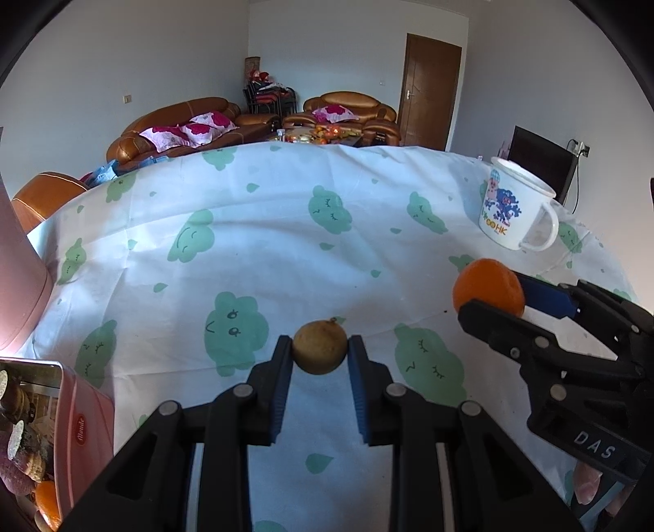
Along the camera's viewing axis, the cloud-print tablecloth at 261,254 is 21.0 centimeters out.
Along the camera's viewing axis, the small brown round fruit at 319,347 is 10.4 centimeters out.
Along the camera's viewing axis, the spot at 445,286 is 19.3 centimeters out.
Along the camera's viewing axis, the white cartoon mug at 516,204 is 21.2 centimeters out.
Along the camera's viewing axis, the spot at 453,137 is 316.7 centimeters out.
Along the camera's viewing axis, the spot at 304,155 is 26.5 centimeters out.
